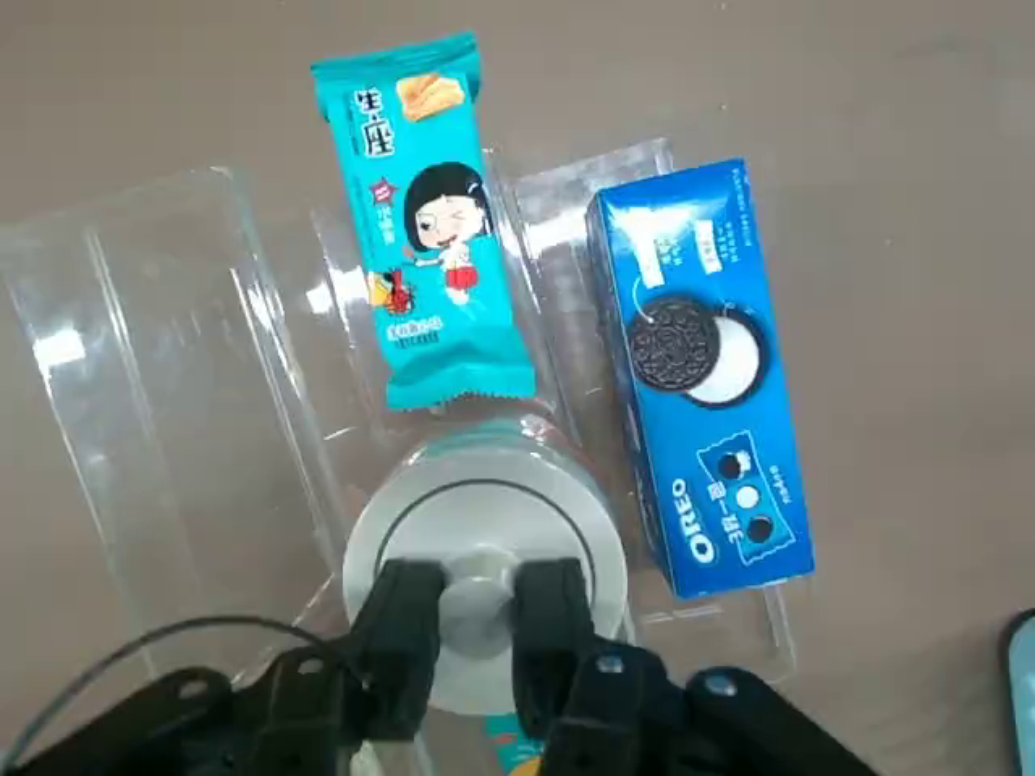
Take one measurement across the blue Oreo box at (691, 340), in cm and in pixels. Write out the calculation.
Real span ≈ 17.3 cm
Edges: (662, 176), (737, 588)
Span in the image = √((737 − 662)² + (588 − 176)²) = 419 px
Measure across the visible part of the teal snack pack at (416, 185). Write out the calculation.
Real span ≈ 11.8 cm
Edges: (393, 51), (454, 397)
Span in the image = √((454 − 393)² + (397 − 51)²) = 351 px
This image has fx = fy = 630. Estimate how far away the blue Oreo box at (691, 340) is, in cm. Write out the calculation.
Depth = focal length × real span ÷ span in the image = 630 × 17.3 ÷ 419 = 26.0 cm
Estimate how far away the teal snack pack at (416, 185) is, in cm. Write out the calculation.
Depth = focal length × real span ÷ span in the image = 630 × 11.8 ÷ 351 = 21.2 cm
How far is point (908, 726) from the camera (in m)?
0.36
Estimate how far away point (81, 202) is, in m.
0.33
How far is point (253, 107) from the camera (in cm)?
32.2
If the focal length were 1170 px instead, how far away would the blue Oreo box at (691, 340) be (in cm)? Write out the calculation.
Depth = focal length × real span ÷ span in the image = 1170 × 17.3 ÷ 419 = 48.3 cm
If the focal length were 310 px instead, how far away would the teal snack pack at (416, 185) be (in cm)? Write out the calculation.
Depth = focal length × real span ÷ span in the image = 310 × 11.8 ÷ 351 = 10.4 cm
